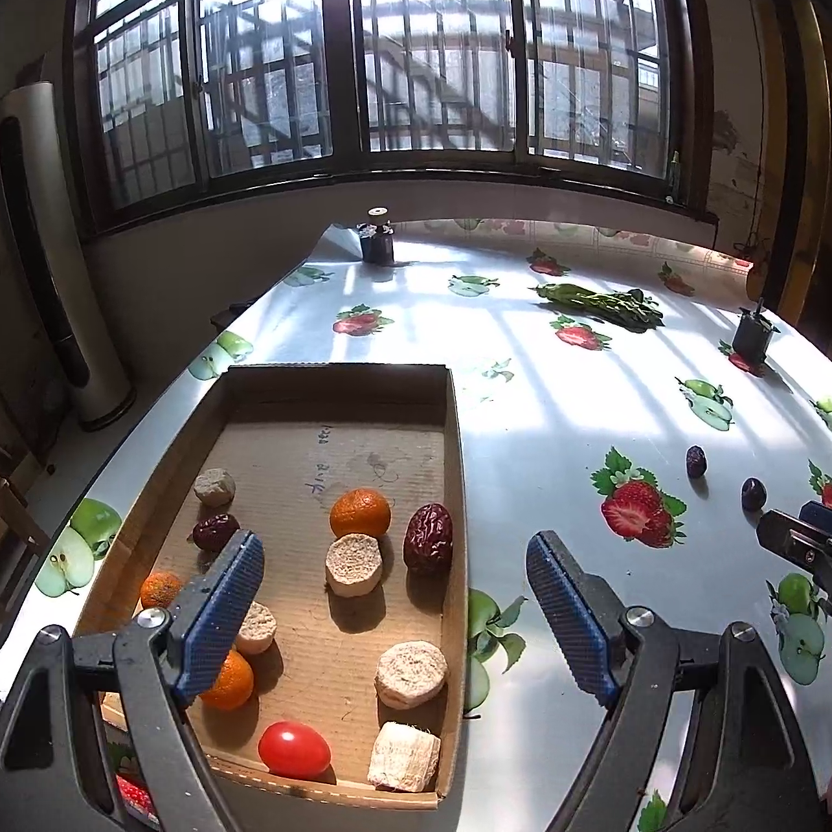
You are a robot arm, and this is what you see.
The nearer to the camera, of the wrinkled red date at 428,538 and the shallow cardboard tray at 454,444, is the wrinkled red date.
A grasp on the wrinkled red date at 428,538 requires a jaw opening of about 2.6 cm.
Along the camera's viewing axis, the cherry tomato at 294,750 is 12.3 cm out.
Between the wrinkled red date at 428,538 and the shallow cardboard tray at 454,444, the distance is 7.3 cm.
